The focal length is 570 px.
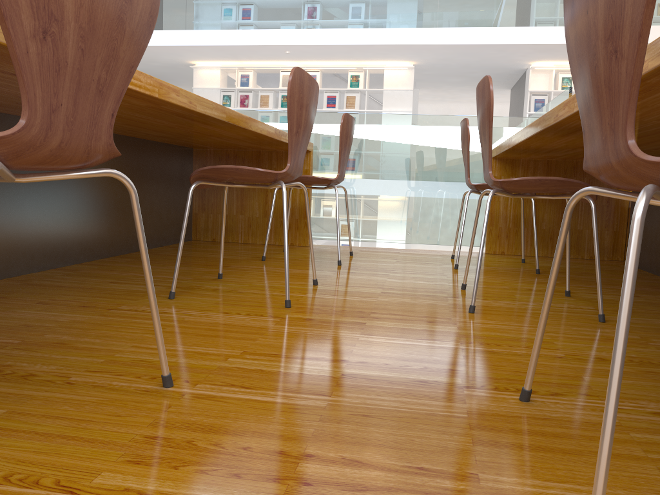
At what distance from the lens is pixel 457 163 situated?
337 centimetres

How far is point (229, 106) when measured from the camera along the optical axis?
31.2 feet

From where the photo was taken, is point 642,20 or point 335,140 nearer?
point 642,20

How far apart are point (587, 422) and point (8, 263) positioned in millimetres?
1859

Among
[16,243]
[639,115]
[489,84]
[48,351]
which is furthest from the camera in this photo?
[16,243]

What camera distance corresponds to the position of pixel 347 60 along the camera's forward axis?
29.1ft

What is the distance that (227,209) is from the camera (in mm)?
3432

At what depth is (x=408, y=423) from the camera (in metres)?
0.86

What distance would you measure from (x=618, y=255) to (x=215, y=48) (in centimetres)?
682

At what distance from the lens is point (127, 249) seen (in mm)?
2744

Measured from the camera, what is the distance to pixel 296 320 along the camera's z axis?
4.92 feet

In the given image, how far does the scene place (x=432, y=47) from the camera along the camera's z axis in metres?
7.89

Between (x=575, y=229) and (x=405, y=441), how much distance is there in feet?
9.18

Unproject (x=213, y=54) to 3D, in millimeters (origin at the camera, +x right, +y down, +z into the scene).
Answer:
(-1796, -2980, 8823)

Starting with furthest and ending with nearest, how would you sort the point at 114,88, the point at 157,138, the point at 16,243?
the point at 157,138
the point at 16,243
the point at 114,88

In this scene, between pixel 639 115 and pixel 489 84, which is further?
pixel 489 84

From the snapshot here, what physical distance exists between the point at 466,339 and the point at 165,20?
8.39 m

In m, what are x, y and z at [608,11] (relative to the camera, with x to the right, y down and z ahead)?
(0.31, -0.27, 0.65)

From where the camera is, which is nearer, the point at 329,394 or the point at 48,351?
the point at 329,394

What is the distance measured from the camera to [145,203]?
2.89m

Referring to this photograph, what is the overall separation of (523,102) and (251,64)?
14.7ft

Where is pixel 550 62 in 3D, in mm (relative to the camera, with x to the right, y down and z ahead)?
(3301, -2761, 8548)

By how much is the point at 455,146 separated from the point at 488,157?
1676 millimetres
